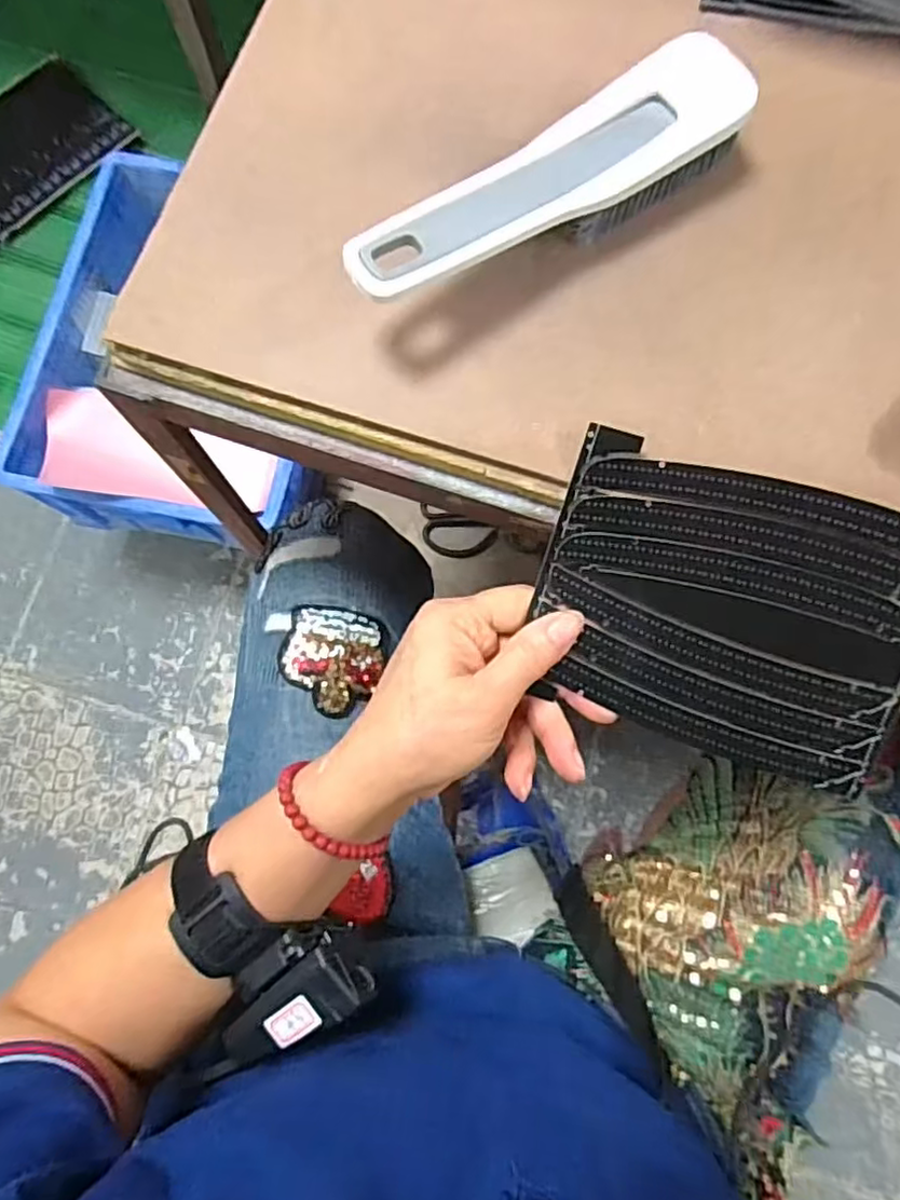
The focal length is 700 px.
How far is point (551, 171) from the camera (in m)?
0.275
